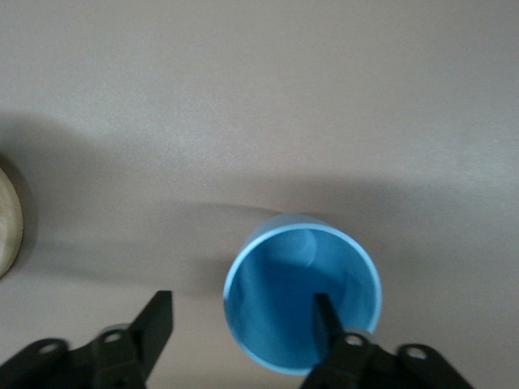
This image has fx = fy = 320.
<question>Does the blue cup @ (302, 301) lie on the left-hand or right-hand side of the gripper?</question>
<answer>The answer is right.</answer>
